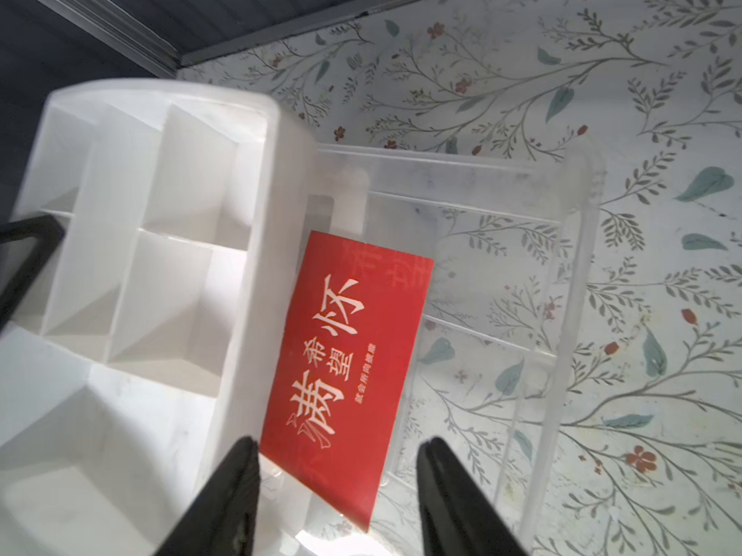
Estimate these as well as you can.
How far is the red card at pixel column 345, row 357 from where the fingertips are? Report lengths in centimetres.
Roughly 12.3 cm
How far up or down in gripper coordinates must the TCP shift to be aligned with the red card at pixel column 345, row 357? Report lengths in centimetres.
6.4 cm down
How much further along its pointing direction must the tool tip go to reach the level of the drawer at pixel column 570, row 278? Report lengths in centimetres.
Roughly 19.2 cm
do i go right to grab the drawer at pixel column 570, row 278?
Yes
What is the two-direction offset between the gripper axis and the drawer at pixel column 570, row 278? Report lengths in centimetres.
17.8 cm right, 6.4 cm down
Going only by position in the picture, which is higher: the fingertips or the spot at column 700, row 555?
The fingertips
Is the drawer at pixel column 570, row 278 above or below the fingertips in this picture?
Above
